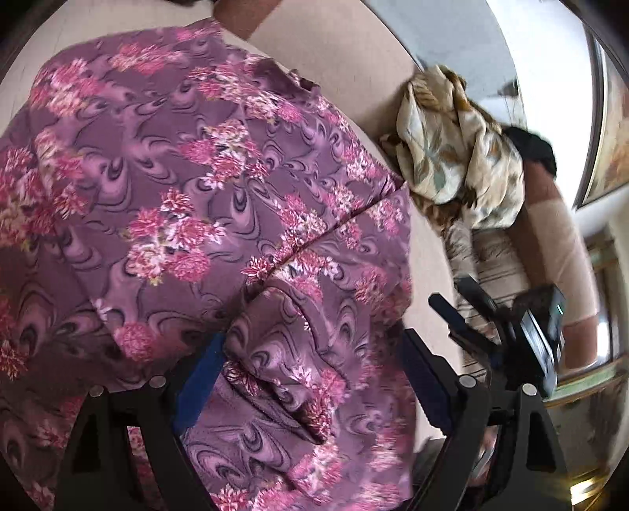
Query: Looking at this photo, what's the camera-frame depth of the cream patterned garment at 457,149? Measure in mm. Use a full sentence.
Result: From the viewpoint of this photo, the cream patterned garment at 457,149 is 437 millimetres away.
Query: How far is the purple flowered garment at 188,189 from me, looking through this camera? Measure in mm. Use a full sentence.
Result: From where the picture was taken, the purple flowered garment at 188,189 is about 118 millimetres away.
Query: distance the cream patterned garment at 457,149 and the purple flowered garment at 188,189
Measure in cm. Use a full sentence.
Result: The purple flowered garment at 188,189 lies at a distance from the cream patterned garment at 457,149 of about 55.4 centimetres.
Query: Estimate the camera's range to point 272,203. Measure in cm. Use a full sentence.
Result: From the viewpoint of this photo, point 272,203 is 16.5 centimetres away.
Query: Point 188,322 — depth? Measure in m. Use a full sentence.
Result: In this image, the depth of point 188,322 is roughly 0.101 metres.
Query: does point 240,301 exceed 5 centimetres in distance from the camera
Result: yes
